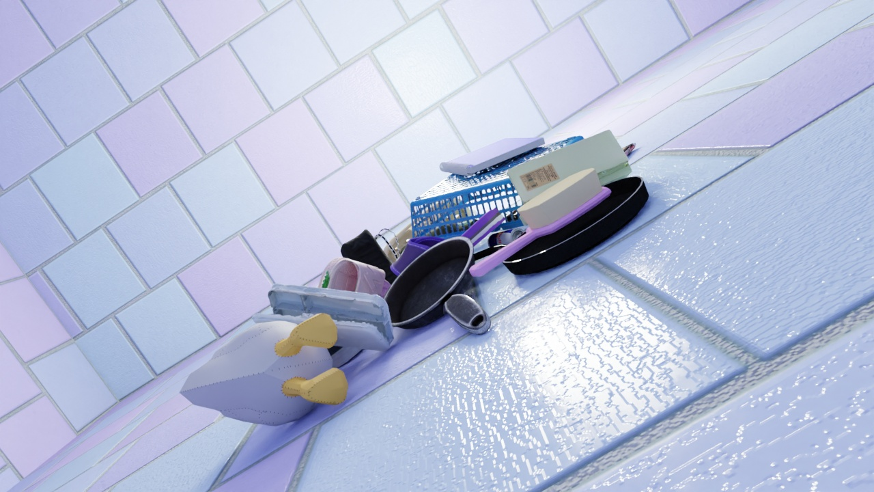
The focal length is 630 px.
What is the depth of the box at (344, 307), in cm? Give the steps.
Opposite edges: (253, 316), (392, 334)
Real size across the line of sight ≈ 21.4 cm
Size in pixels = √((392 − 253)² + (334 − 316)²) = 140 px
Distance = focal length × real size / size in pixels = 630 × 21.4 / 140 = 96.3 cm
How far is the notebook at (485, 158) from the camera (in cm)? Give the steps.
Opposite edges: (448, 172), (541, 137)
Real size across the line of sight ≈ 21.0 cm
Size in pixels = √((541 − 448)² + (172 − 137)²) = 99 px
Distance = focal length × real size / size in pixels = 630 × 21.0 / 99 = 133.6 cm
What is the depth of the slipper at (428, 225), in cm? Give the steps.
Opposite edges: (377, 241), (469, 203)
Real size across the line of sight ≈ 24.1 cm
Size in pixels = √((469 − 377)² + (241 − 203)²) = 100 px
Distance = focal length × real size / size in pixels = 630 × 24.1 / 100 = 151.8 cm
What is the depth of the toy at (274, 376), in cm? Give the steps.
Opposite edges: (180, 390), (333, 361)
Real size across the line of sight ≈ 22.0 cm
Size in pixels = √((333 − 180)² + (390 − 361)²) = 156 px
Distance = focal length × real size / size in pixels = 630 × 22.0 / 156 = 88.8 cm
